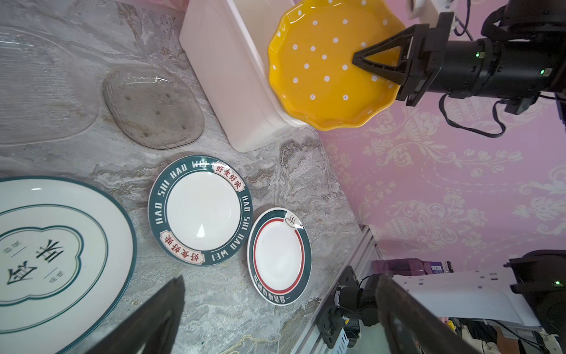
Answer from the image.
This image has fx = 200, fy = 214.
direct distance the surface at (77, 304)–the surface at (500, 180): 33.5 inches.
direct distance the surface at (232, 301)–the surface at (97, 183): 10.5 inches.
direct distance the surface at (56, 333)–the surface at (50, 47): 13.6 inches.
distance from camera to the surface at (500, 180): 20.0 inches.
